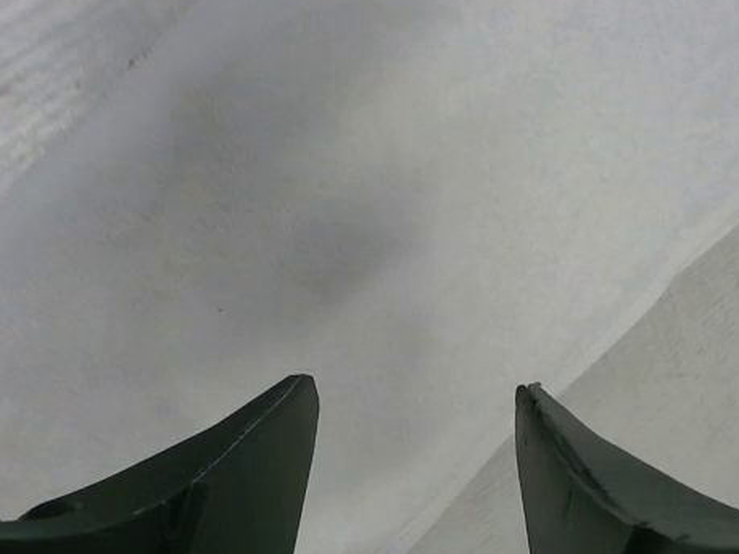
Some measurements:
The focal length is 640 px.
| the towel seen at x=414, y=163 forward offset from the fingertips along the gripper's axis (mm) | 84 |
